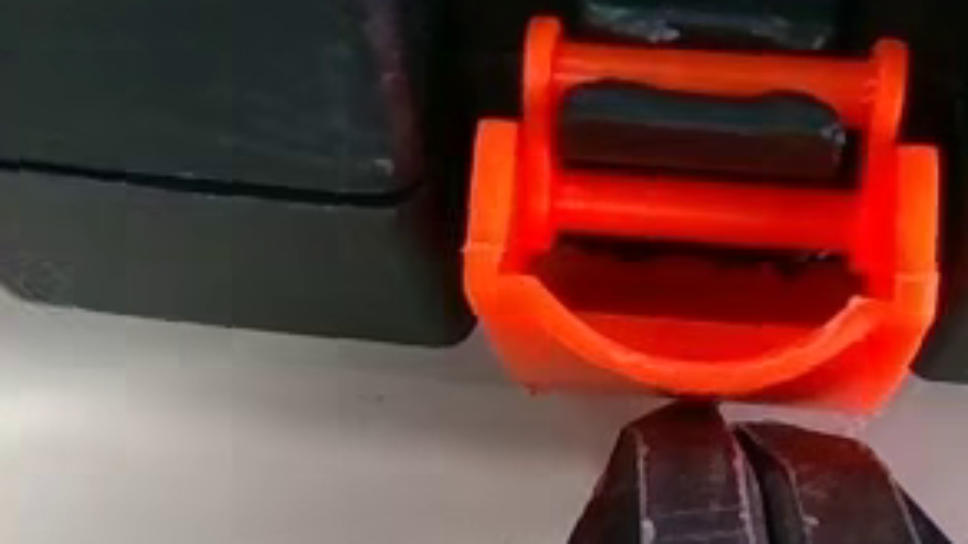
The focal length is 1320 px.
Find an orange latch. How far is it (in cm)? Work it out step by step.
Position in the image: (608, 280)
Endpoints: (472, 197), (935, 228)
Span in pixels = sqrt((935 - 472)**2 + (228 - 197)**2) = 464 px
Physical span ~ 2.6 cm
Depth = focal length * physical span / span in pixels = 1320 * 2.6 / 464 = 7.4 cm
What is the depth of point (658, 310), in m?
0.08
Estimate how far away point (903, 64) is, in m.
0.08
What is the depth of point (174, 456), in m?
0.11
